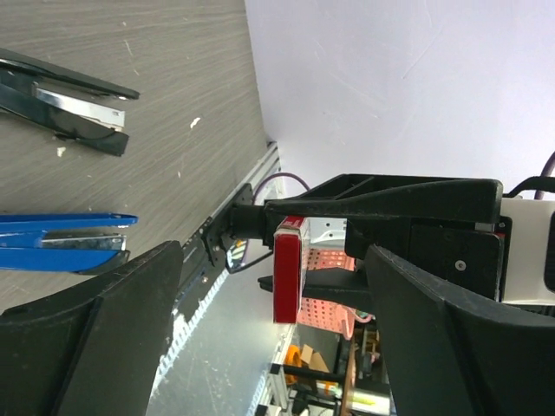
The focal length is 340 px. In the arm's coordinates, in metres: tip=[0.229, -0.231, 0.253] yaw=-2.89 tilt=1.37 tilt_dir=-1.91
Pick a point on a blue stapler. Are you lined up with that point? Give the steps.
Blue stapler: at (43, 242)
Spot straight below the gripper: (272, 247)
Offset right in the image ≈ 0.054 m (measured in the arm's xy plane; from this camera angle, the point appears left of the landing spot)
Offset up in the image ≈ -0.004 m
Image right, in the arm's axes = (cos(yaw), sin(yaw)) = (cos(-2.89), sin(-2.89)) = (-0.969, -0.249)
Image up, in the arm's axes = (-sin(yaw), cos(yaw)) = (0.249, -0.969)
Move = offset right × image right + offset up × image up = 0.054 × (-0.969, -0.249) + (-0.004) × (0.249, -0.969) = (-0.053, -0.010) m
Target = tip + move = (0.229, -0.231) + (-0.053, -0.010) = (0.176, -0.241) m
Distance to move = √((-0.053)² + (-0.010)²) = 0.054 m
Lined up (within 0.02 m)? 0.054 ≥ 0.02, so no
